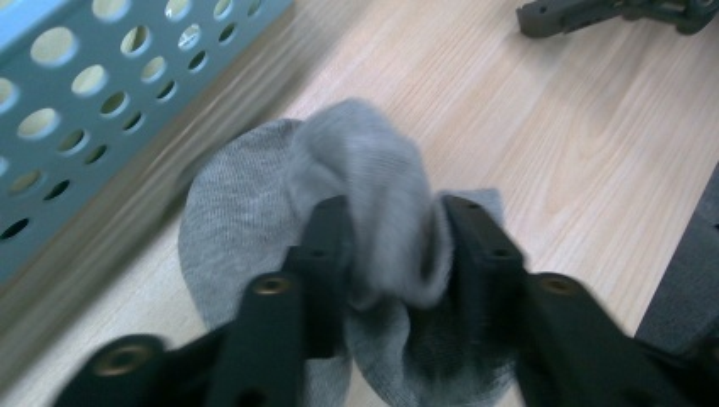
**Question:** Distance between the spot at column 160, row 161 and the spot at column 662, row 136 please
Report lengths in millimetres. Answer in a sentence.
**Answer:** A straight line from the spot at column 160, row 161 to the spot at column 662, row 136 would be 251 mm long.

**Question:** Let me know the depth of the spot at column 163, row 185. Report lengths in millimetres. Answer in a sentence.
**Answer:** The estimated depth of the spot at column 163, row 185 from the camera is 140 mm.

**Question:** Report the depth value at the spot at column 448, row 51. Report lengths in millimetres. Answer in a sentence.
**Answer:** The spot at column 448, row 51 sits 178 mm from the camera.

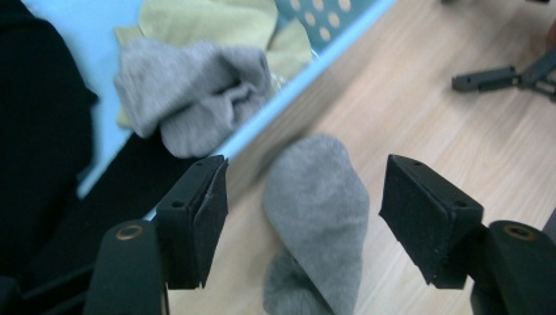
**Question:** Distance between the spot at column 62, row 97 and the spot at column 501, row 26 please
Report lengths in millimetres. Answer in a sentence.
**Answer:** A straight line from the spot at column 62, row 97 to the spot at column 501, row 26 would be 361 mm long.

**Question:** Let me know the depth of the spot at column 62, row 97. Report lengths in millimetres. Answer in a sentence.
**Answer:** The estimated depth of the spot at column 62, row 97 from the camera is 166 mm.

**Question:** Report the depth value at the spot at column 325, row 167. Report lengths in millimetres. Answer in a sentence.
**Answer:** The spot at column 325, row 167 sits 189 mm from the camera.

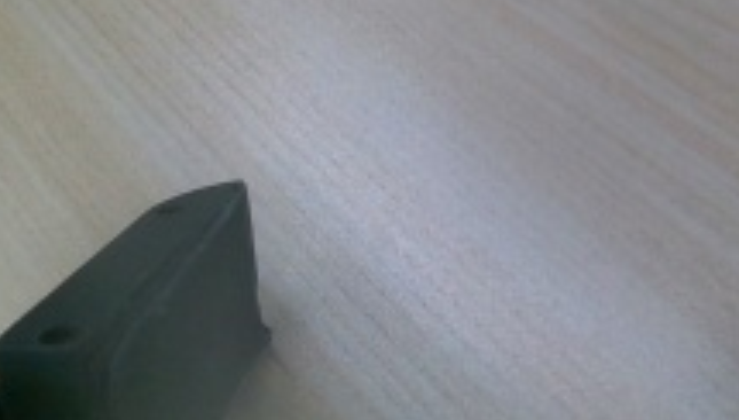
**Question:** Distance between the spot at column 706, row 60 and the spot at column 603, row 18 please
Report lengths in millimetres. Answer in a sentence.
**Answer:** A straight line from the spot at column 706, row 60 to the spot at column 603, row 18 would be 18 mm long.

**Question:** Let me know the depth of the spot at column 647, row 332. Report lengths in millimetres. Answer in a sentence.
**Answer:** The estimated depth of the spot at column 647, row 332 from the camera is 97 mm.

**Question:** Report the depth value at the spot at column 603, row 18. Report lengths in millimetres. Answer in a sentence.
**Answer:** The spot at column 603, row 18 sits 120 mm from the camera.

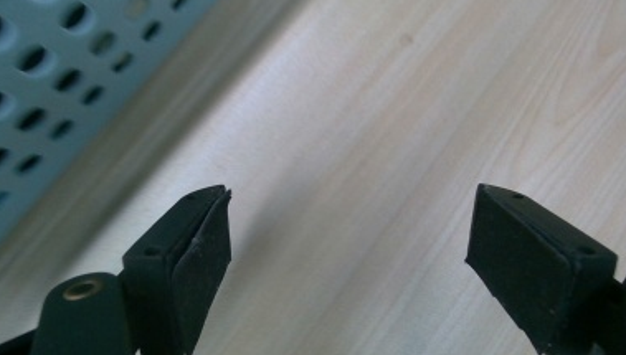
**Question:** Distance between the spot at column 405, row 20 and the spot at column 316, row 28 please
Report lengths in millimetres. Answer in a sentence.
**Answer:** A straight line from the spot at column 405, row 20 to the spot at column 316, row 28 would be 42 mm long.

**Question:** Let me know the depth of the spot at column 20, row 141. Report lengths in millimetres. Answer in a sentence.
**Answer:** The estimated depth of the spot at column 20, row 141 from the camera is 106 mm.

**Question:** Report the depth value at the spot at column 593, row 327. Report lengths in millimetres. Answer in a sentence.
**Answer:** The spot at column 593, row 327 sits 66 mm from the camera.

